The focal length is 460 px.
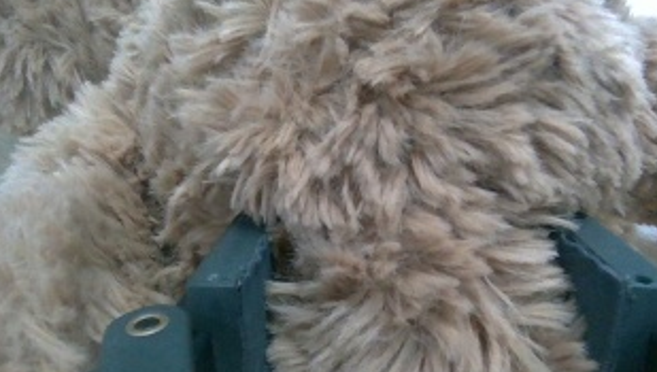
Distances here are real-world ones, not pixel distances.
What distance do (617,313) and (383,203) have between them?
0.040 m

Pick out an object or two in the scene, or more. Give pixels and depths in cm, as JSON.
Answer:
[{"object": "thick furry limb", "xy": [430, 307], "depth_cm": 7.4}]

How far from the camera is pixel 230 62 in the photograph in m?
0.093

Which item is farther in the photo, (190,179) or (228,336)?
(190,179)

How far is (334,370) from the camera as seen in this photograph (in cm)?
7.7

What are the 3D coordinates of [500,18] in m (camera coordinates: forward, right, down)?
(0.079, 0.030, -0.029)

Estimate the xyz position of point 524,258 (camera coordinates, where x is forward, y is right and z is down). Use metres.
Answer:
(0.076, 0.034, 0.012)

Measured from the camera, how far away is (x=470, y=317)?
7.4 centimetres

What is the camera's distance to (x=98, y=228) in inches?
3.97

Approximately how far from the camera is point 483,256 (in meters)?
0.077

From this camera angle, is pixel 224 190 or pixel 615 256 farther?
pixel 224 190

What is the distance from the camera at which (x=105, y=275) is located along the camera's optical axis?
0.323 feet

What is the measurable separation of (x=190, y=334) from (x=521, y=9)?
76 mm

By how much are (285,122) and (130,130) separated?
0.162 feet

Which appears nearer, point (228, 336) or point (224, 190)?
point (228, 336)

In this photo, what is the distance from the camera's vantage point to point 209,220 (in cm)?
9.8

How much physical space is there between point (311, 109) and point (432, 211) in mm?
28

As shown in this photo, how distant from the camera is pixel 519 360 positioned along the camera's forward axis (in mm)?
71
